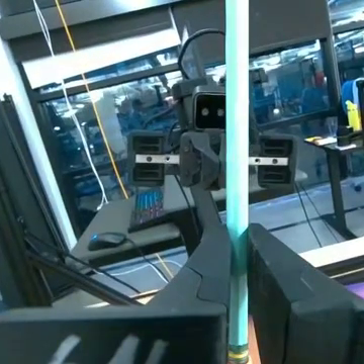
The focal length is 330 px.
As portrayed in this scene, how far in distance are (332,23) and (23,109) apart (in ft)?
10.867

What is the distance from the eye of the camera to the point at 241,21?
9.9 cm

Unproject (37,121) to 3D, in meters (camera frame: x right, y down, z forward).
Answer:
(-1.472, -0.619, 3.485)

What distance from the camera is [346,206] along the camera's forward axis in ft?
10.158

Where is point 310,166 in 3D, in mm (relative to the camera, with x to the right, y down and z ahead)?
(1445, -175, 3556)

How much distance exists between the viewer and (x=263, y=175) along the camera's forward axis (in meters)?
0.381

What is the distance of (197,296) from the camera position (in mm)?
61

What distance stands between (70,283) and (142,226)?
1.584 ft

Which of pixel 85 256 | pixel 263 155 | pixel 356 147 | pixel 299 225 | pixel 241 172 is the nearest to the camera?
pixel 241 172

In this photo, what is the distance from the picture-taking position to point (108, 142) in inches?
143.25

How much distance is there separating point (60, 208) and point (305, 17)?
322.8cm

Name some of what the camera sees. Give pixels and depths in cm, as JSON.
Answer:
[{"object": "green pencil", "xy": [235, 121], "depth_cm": 10.3}]

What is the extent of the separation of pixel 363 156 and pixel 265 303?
399.5 centimetres

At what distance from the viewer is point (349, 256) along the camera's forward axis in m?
0.718

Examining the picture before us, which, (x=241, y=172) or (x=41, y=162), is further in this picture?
(x=41, y=162)

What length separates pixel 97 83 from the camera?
3.514 meters

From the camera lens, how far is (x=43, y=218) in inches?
127.15

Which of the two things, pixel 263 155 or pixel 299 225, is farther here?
pixel 299 225
